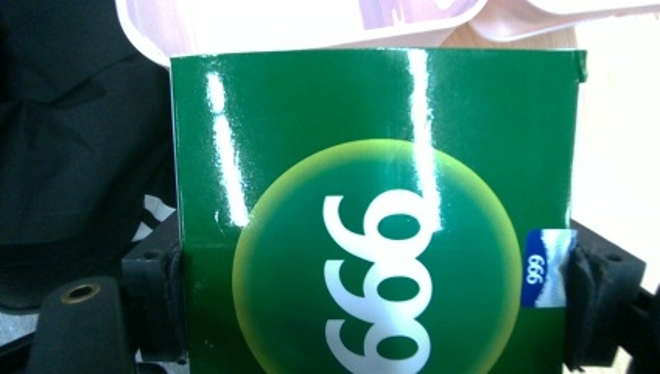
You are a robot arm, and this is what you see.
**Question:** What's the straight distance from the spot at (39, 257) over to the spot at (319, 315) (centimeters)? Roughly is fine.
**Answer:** 32 cm

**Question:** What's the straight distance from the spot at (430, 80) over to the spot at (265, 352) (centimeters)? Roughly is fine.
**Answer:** 6 cm

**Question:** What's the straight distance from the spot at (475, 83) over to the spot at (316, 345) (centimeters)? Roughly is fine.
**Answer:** 6 cm

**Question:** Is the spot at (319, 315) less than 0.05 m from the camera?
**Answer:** no

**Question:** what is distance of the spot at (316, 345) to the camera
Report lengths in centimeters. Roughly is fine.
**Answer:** 7 cm

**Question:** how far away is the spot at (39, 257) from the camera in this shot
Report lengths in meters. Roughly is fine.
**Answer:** 0.28 m

